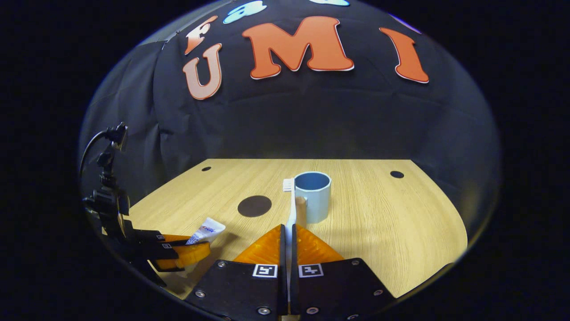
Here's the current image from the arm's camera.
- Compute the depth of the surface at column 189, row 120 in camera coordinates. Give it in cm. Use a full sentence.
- The distance between the lens and the surface at column 189, row 120 is 66.1 cm.
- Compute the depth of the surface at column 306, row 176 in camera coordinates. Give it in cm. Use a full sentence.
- The estimated depth of the surface at column 306, row 176 from the camera is 29.6 cm.
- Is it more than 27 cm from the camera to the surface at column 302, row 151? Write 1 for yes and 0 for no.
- 1
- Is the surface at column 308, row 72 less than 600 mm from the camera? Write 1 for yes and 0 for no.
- 1
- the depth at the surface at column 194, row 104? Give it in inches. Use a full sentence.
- The surface at column 194, row 104 has a depth from the camera of 22.8 in.
